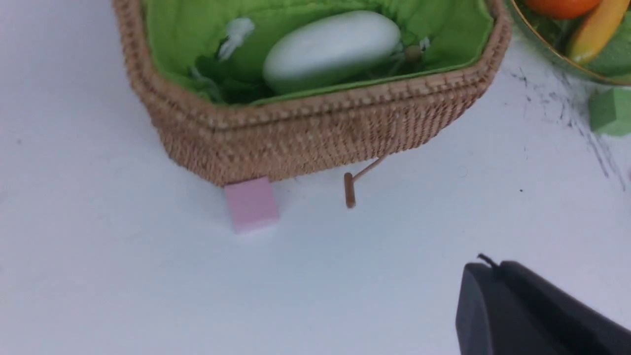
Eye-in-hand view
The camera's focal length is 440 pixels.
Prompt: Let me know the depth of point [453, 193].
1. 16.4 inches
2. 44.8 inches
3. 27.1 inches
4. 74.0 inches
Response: 1

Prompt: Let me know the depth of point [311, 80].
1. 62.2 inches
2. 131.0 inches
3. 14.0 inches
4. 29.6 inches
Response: 3

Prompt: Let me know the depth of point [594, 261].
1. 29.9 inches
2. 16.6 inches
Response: 2

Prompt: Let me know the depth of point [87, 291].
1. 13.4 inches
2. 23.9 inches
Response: 1

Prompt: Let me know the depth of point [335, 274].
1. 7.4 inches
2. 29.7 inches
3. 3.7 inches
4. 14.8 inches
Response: 4

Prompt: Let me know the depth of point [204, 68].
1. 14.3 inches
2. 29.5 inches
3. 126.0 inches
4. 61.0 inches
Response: 1

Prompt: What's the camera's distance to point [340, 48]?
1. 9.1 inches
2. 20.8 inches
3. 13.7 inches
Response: 3

